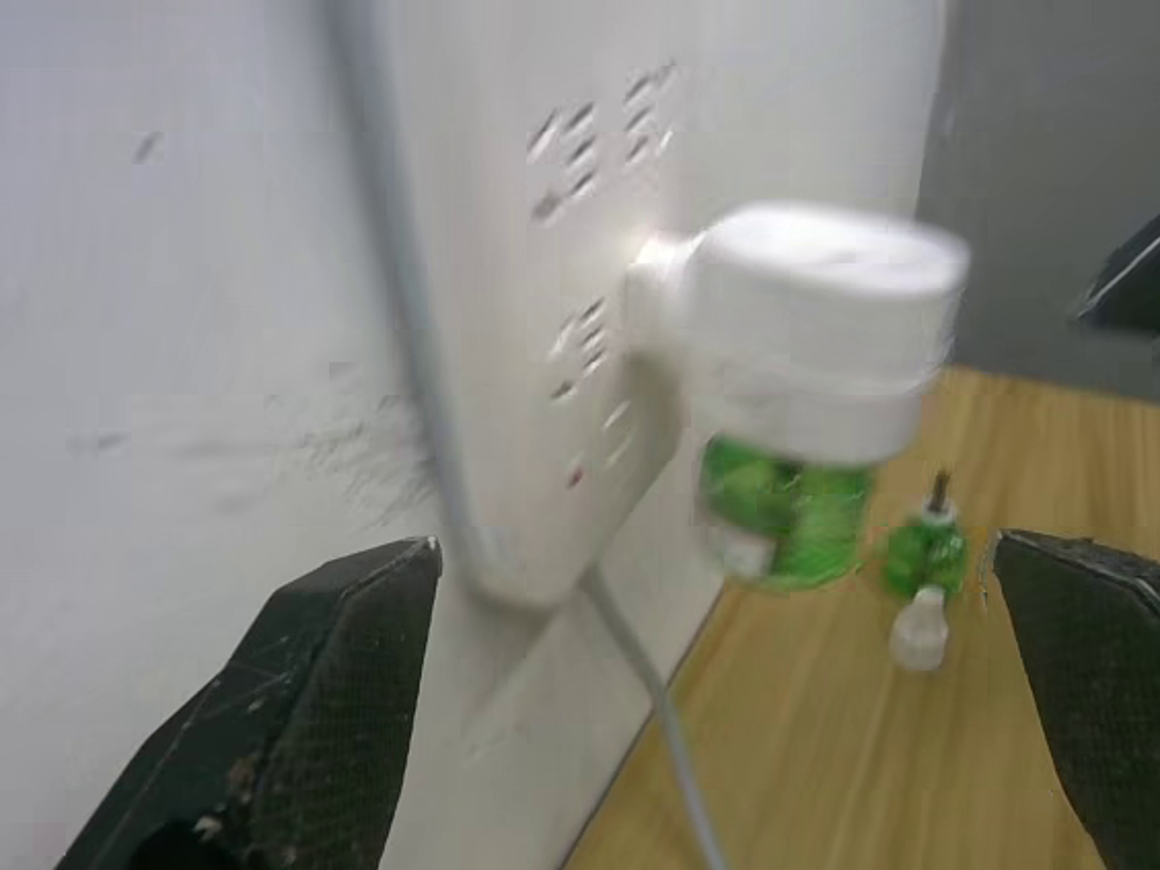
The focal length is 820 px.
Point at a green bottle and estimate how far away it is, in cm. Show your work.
Position in the image: (930, 546)
Edges: (891, 534), (963, 534)
Apparent span = 963 - 891 = 72 px
Physical span ≈ 3.6 cm
Depth = focal length · physical span / apparent span = 820 · 3.6 / 72 = 41.0 cm
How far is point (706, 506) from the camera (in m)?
0.183
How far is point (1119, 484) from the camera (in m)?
0.543
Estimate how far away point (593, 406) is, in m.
0.181
